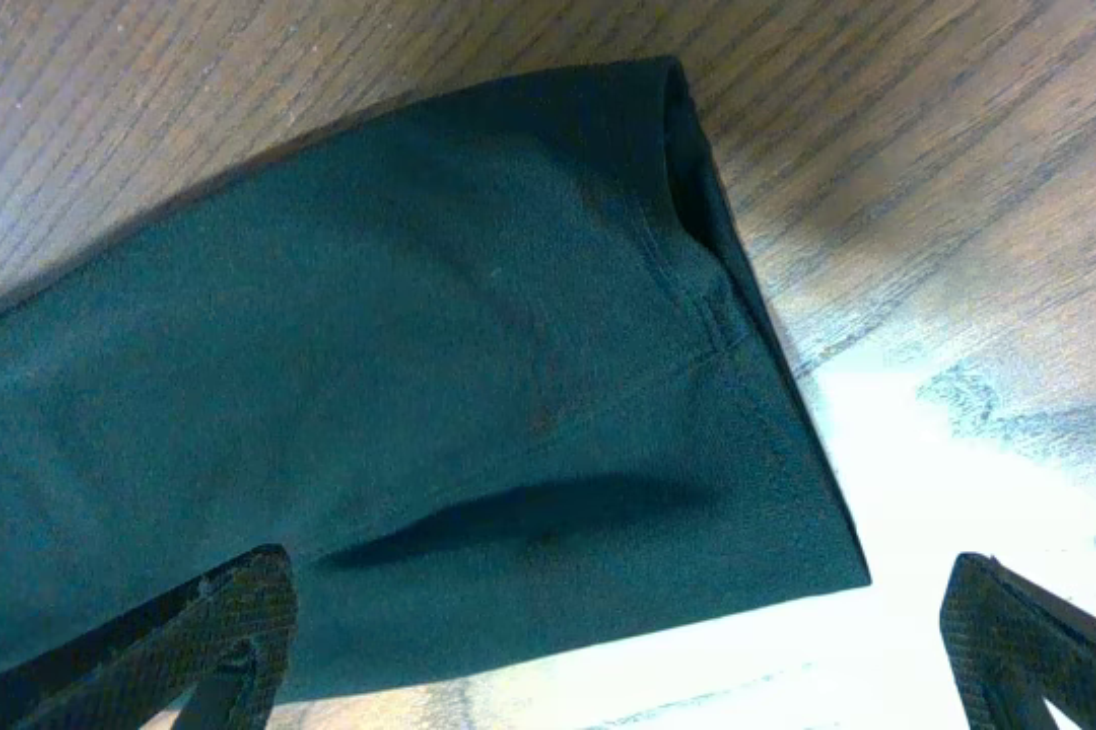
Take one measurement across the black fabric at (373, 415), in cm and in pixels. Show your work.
True size ≈ 14.3 cm
Edges: (313, 147), (432, 677)
Size in pixels = √((432 − 313)² + (677 − 147)²) = 543 px
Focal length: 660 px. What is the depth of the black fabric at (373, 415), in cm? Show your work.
Depth = focal length × true size ÷ size in pixels = 660 × 14.3 ÷ 543 = 17.4 cm
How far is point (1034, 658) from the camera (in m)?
0.076
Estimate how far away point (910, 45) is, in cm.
11.8
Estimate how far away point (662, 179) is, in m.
0.131
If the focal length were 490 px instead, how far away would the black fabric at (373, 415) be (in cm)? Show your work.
Depth = focal length × true size ÷ size in pixels = 490 × 14.3 ÷ 543 = 12.9 cm
